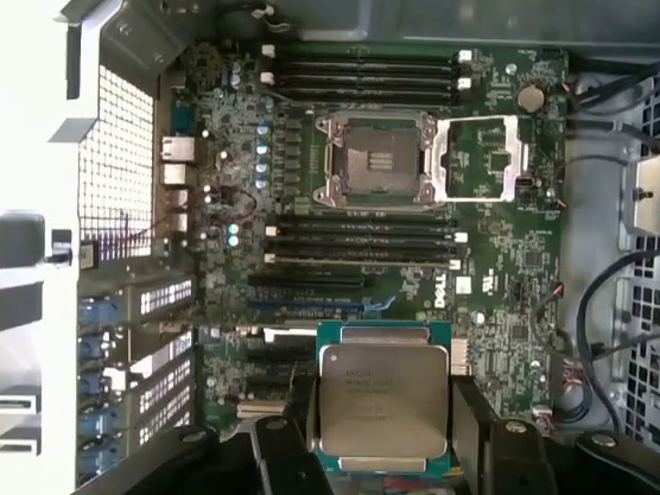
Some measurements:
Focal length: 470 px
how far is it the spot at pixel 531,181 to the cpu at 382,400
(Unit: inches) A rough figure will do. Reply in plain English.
Straight line: 10 inches.
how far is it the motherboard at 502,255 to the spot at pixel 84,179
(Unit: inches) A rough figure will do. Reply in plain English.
Straight line: 12 inches.
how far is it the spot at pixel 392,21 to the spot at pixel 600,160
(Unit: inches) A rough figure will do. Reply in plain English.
Straight line: 8 inches.
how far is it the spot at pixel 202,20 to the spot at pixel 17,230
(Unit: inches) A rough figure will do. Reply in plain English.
Straight line: 9 inches.
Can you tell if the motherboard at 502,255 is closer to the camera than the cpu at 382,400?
no
